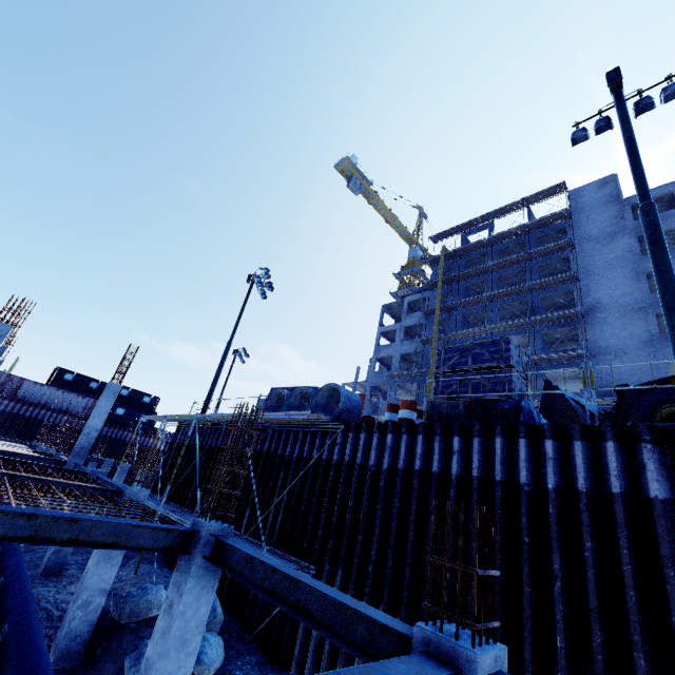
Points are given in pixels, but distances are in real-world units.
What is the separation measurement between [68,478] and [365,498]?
32.4 feet

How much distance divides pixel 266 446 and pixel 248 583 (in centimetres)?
835

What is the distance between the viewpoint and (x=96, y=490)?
30.5 ft

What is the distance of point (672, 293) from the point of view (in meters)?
7.21

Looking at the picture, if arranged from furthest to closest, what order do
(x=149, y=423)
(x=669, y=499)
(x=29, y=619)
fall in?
1. (x=149, y=423)
2. (x=29, y=619)
3. (x=669, y=499)

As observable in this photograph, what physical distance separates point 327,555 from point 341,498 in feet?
4.83

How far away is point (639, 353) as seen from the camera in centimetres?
2612

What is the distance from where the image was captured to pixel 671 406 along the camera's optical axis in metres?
8.42

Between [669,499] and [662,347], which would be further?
[662,347]

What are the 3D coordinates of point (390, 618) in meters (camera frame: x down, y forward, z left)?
(3.06, 3.67, -0.58)

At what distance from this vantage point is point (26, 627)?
712 centimetres

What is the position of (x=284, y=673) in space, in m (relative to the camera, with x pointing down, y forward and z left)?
(8.56, 8.60, 1.36)

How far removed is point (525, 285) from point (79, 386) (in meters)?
53.4

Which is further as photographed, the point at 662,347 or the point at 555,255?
the point at 555,255

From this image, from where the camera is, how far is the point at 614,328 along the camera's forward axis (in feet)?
92.0

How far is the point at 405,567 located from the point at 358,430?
3.87m

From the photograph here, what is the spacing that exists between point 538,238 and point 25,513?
45.0m

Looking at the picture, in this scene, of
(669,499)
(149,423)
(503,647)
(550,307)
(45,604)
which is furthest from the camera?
(149,423)

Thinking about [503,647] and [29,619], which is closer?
[503,647]

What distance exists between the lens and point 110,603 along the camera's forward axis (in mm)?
10281

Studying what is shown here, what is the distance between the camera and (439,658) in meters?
2.89

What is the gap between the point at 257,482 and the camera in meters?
12.9

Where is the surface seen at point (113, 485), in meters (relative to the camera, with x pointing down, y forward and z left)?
(4.98, 11.34, 7.53)
